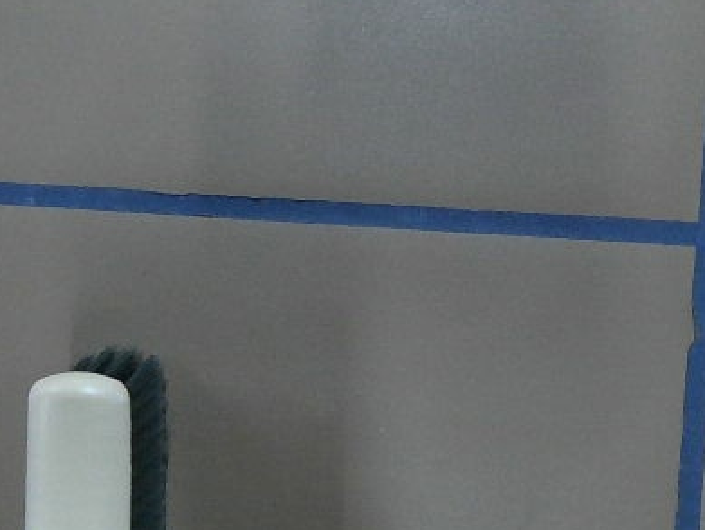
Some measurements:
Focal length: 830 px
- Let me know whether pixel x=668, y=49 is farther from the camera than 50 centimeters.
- No
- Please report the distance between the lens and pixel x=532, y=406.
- Somewhere near 13.8 inches.
